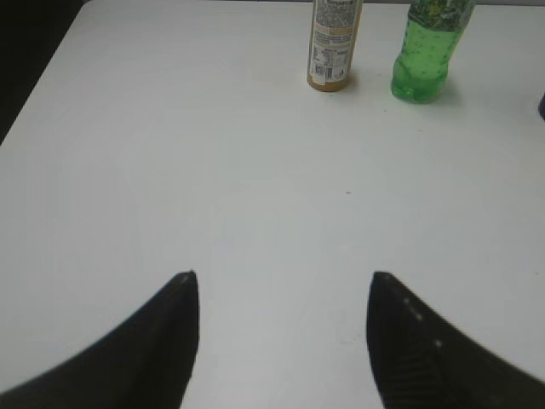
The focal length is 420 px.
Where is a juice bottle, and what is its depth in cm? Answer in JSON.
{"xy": [332, 51], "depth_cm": 47.1}
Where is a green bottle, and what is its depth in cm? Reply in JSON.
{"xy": [426, 51], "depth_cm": 45.0}
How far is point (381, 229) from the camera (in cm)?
39.5
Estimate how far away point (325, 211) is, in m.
0.407
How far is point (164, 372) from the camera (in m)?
0.089
